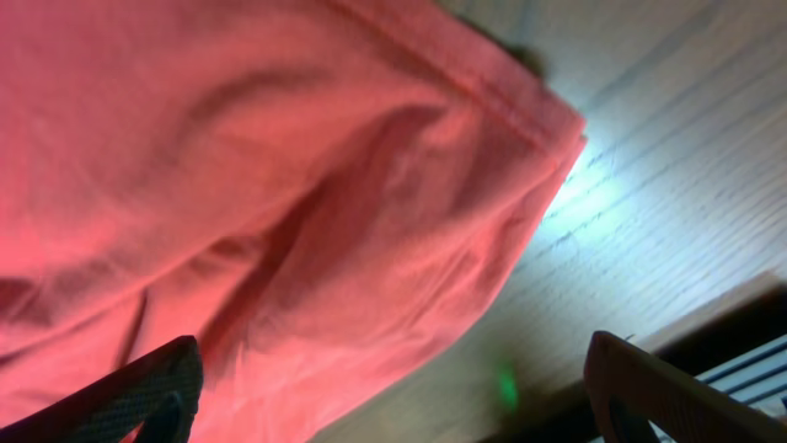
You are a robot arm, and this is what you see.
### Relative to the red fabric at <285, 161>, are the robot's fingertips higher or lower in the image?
lower

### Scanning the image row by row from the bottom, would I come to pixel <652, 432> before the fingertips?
yes

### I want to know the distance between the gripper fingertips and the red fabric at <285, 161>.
~111 mm

